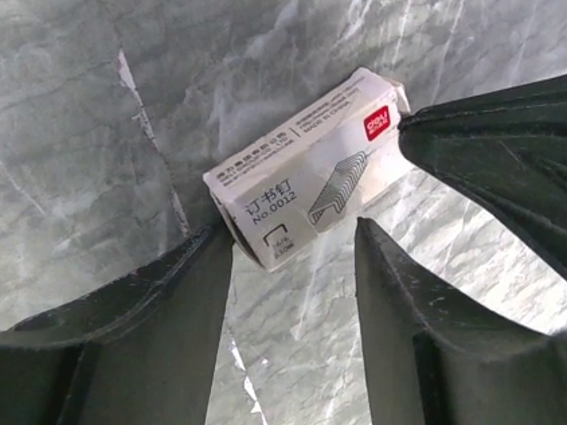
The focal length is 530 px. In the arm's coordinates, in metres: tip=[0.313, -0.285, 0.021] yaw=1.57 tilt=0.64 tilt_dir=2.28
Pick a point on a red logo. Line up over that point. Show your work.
Red logo: at (378, 123)
Going straight down, the gripper lands at: (290, 225)
Gap right in the picture ≈ 0.024 m
Gap up in the picture ≈ 0.029 m
Picture right, in the arm's axes = (cos(yaw), sin(yaw)) = (cos(1.57), sin(1.57)) = (0.001, 1.000)
Picture up, in the arm's axes = (-sin(yaw), cos(yaw)) = (-1.000, 0.001)
Move = gap right * picture right + gap up * picture up = 0.024 * (0.001, 1.000) + 0.029 * (-1.000, 0.001) = (-0.029, 0.024) m
Target = tip + move = (0.313, -0.285) + (-0.029, 0.024) = (0.284, -0.261) m
Length of the move = sqrt((-0.029)^2 + 0.024^2) = 0.038 m
Already lined up (within 0.02 m)? 0.038 >= 0.02, so no
